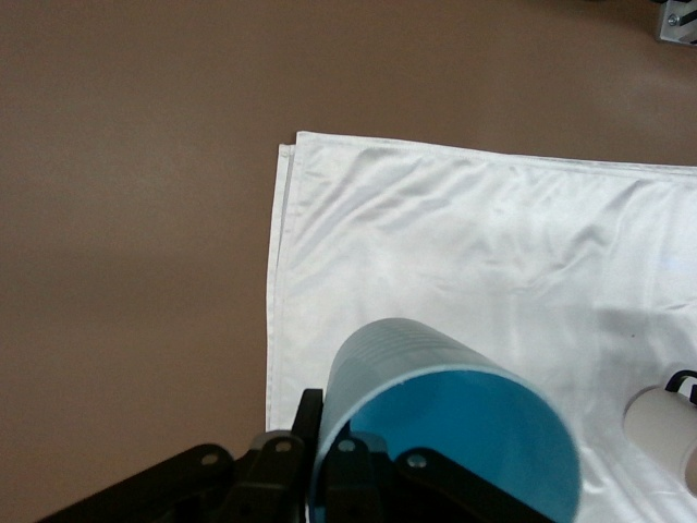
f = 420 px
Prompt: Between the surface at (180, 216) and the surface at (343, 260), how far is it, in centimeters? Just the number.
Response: 17.9

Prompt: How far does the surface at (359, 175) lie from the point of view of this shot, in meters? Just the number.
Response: 0.453

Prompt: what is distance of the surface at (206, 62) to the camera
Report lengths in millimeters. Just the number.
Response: 425

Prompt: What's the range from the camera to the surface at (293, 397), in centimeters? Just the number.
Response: 48.2

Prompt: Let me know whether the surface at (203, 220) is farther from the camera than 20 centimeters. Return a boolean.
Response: True

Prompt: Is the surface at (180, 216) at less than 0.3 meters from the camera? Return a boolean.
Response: False

